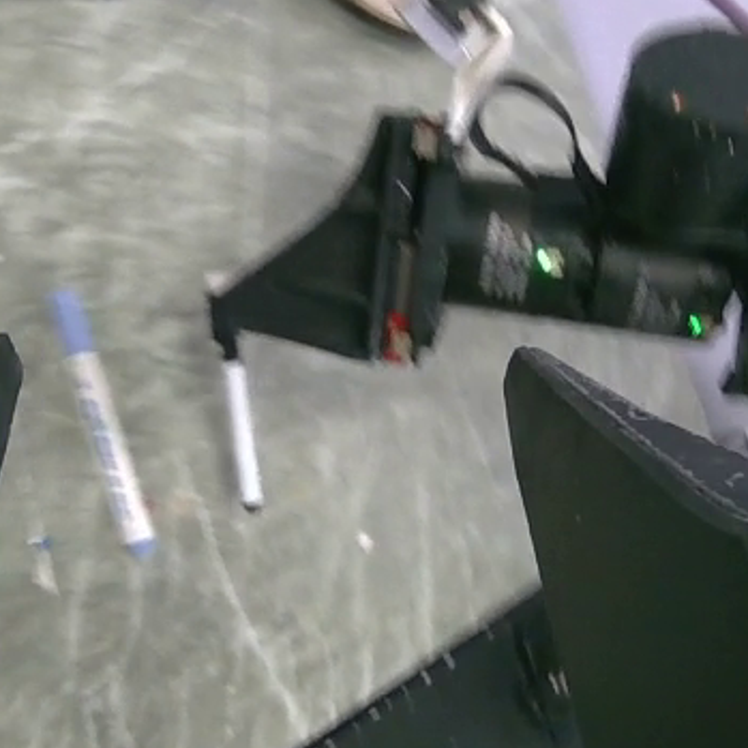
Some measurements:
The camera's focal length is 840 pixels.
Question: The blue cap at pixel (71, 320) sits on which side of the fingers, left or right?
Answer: Left

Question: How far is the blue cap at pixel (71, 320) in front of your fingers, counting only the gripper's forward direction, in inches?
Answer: 5.4 in

